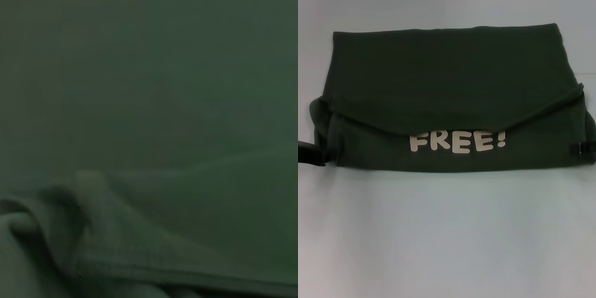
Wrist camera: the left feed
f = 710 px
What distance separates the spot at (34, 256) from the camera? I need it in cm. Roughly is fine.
25 centimetres.

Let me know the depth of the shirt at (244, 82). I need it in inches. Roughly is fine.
The shirt at (244, 82) sits about 14 inches away.

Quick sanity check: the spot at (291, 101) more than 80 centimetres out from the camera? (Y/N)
N

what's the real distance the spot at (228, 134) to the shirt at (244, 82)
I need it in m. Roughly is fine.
Roughly 0.04 metres.

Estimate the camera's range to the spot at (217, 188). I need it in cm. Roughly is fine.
It's 29 centimetres away.

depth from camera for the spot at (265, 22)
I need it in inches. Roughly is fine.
The spot at (265, 22) sits about 16 inches away.

